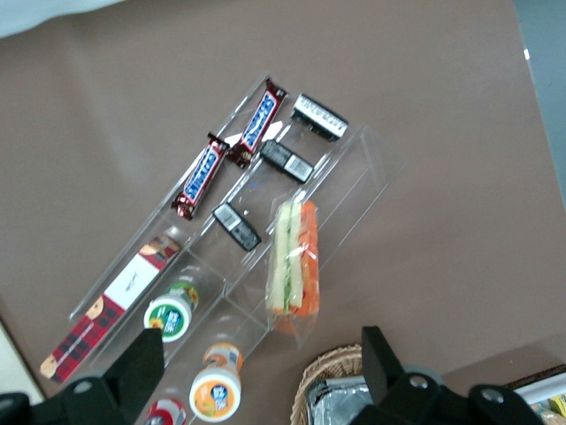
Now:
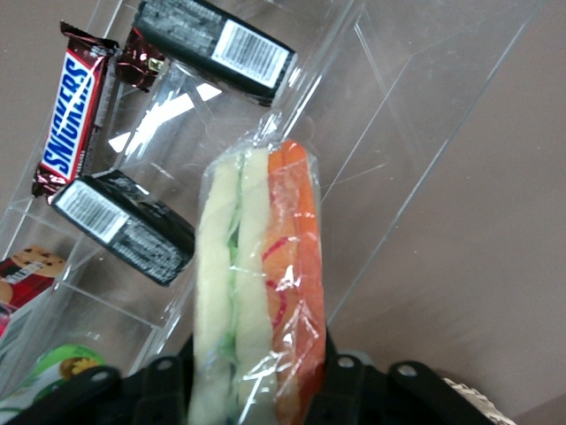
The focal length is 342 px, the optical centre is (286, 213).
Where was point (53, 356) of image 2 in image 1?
[177, 285]
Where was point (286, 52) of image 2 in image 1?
[312, 168]
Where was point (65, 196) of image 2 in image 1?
[218, 209]
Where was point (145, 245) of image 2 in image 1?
[244, 233]
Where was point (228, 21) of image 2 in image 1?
[292, 155]
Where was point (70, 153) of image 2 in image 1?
[197, 190]
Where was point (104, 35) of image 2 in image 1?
[218, 135]
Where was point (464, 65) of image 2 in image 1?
[395, 174]
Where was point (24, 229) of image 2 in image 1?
[151, 225]
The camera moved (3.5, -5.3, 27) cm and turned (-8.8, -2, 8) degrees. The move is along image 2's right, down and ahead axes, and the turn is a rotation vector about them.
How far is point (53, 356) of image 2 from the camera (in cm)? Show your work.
Match in image 1: (177, 285)
Lens distortion: small
Without the rotation = (177, 285) rotated by (8.8, 2, -8) degrees = (199, 244)
Disparity in x = 199 - 53 = 146 px
Pixels from centre = 199 - 286 = -87 px
Depth = (focal length × move right - pixels from centre × move ahead) / disparity = (342 × 3.5 - (-87) × 27) / 146 = (1197 - (-2349)) / 146 = 3546 / 146 = 24.3 cm
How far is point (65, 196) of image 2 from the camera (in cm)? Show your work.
Match in image 1: (218, 209)
Lens distortion: small
Without the rotation = (218, 209) rotated by (8.8, 2, -8) degrees = (226, 165)
Disparity in x = 226 - 65 = 161 px
Pixels from centre = 226 - 286 = -60 px
Depth = (focal length × move right - pixels from centre × move ahead) / disparity = (342 × 3.5 - (-60) × 27) / 161 = (1197 - (-1620)) / 161 = 2817 / 161 = 17.5 cm
